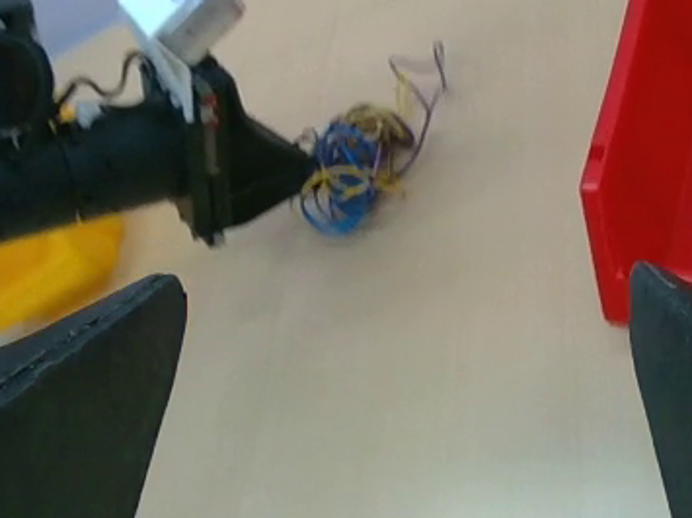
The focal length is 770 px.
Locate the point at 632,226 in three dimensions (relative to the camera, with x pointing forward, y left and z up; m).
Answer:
(0.322, -0.124, 0.014)

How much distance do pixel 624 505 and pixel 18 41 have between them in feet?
1.114

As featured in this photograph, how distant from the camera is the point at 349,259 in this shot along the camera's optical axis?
1.642ft

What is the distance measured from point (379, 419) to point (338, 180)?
0.484 ft

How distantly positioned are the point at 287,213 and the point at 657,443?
1.479 ft

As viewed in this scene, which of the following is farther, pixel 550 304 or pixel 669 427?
pixel 550 304

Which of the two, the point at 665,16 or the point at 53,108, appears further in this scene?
the point at 53,108

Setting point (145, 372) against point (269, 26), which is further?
point (269, 26)

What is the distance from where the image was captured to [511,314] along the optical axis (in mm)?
402

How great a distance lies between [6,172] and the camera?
38.4 cm

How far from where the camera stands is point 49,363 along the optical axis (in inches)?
4.08

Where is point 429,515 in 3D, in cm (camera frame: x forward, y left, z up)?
(38.5, -4.2, -12.4)

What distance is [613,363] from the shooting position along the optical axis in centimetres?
35.4

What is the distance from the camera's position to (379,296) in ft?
1.542

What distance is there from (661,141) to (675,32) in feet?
0.178

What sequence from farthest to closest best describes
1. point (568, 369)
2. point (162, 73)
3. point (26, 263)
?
point (26, 263) → point (162, 73) → point (568, 369)

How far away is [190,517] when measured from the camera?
0.492 metres

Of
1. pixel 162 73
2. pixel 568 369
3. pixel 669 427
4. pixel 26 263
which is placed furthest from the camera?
pixel 26 263

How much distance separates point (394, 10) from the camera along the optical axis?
0.593 metres

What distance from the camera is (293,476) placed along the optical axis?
452mm

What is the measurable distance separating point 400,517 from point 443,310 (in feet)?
0.361

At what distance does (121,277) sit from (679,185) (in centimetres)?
47.1

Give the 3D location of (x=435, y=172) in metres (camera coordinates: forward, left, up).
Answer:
(0.485, -0.057, 0.055)
